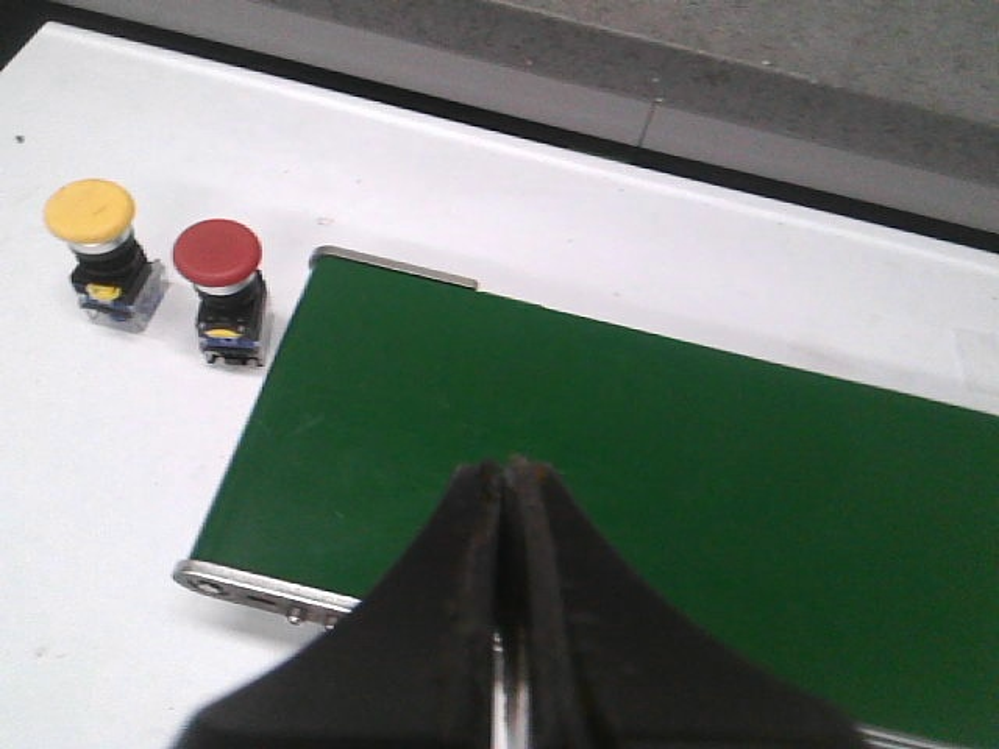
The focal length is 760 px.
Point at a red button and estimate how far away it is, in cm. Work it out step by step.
Position in the image: (216, 250)
Endpoints: (174, 252), (261, 252)
Apparent span = 261 - 174 = 87 px
Real span ≈ 3.7 cm
Depth = focal length · real span / apparent span = 760 · 3.7 / 87 = 32.3 cm
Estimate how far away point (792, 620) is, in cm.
29.3
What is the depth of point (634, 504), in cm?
31.1
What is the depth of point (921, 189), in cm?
49.9
